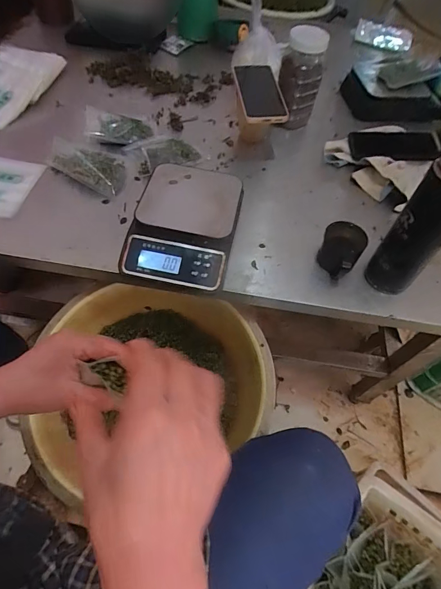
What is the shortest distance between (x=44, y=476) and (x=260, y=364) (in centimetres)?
33.9

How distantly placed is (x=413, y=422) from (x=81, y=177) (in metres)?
0.95

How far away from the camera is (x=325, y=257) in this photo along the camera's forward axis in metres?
0.55

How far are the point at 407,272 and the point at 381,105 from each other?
1.793 feet

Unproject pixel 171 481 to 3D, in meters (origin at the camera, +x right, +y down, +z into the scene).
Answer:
(-0.026, 0.101, 0.195)

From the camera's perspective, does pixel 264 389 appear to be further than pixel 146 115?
No

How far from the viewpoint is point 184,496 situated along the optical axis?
0.20 m

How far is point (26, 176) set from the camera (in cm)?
62.6

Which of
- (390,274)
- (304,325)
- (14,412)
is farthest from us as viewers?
(304,325)

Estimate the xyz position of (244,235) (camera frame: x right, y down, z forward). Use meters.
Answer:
(0.040, -0.098, 0.603)

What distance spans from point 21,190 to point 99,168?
135 mm

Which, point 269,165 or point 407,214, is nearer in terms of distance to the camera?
point 407,214

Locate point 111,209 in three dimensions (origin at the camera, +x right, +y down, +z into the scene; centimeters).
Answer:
(-18.4, -14.4, 60.8)

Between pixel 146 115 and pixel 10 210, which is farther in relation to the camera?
pixel 146 115

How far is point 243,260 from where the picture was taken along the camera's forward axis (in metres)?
0.56

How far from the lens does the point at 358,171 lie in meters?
0.70

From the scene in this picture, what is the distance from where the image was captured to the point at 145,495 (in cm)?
19.2

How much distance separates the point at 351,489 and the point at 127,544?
1.042 feet

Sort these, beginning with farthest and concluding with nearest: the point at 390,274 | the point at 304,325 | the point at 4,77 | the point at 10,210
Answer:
the point at 304,325
the point at 4,77
the point at 10,210
the point at 390,274

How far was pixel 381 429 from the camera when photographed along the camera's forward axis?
900mm

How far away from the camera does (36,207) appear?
599 millimetres

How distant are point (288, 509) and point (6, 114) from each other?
0.84m

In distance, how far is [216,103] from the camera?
32.49 inches
